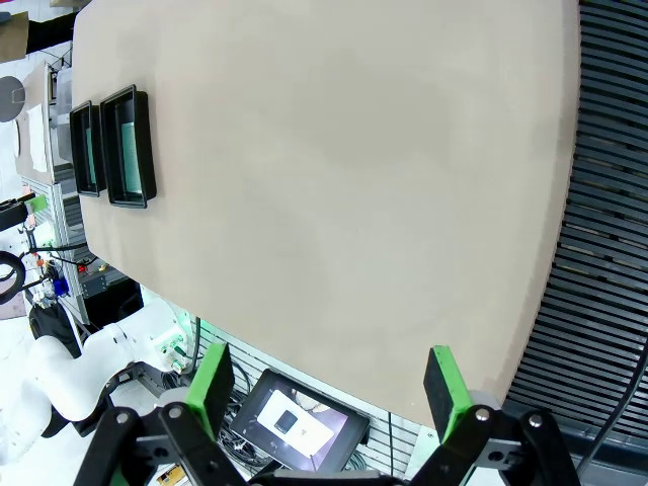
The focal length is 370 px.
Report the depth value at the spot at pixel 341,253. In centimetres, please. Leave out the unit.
35.8
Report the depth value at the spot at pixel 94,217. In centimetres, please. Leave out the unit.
71.0
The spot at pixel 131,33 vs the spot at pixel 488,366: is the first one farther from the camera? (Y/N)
Y
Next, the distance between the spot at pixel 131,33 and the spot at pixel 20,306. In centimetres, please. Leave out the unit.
279.4
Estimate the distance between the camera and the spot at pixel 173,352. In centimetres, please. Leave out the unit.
84.3
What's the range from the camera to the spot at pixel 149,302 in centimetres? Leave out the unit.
92.4
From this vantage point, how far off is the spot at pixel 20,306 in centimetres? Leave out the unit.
213.7
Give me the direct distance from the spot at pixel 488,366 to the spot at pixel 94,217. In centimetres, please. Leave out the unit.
81.0
